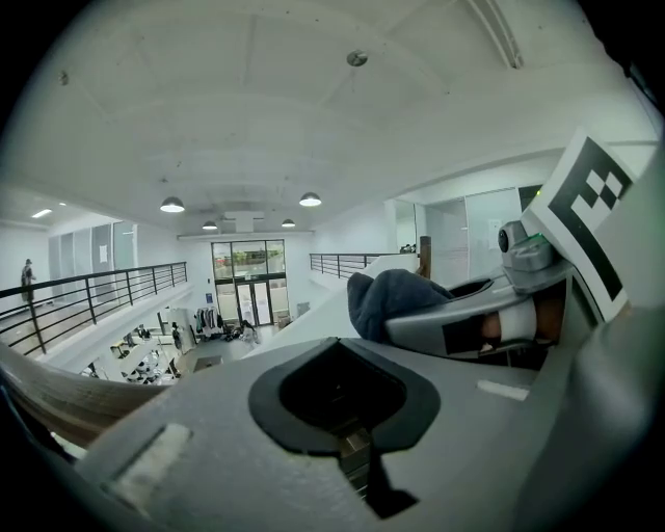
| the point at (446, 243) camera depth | 12.2 feet |
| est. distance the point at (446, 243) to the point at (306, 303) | 22.3 feet |
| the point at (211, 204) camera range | 15.4 feet |
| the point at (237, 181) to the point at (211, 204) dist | 6.4 feet |
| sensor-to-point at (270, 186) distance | 14.5 feet |
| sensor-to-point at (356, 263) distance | 14.7 feet |
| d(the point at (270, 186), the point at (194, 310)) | 20.6 feet |
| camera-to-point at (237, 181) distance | 12.5 feet |
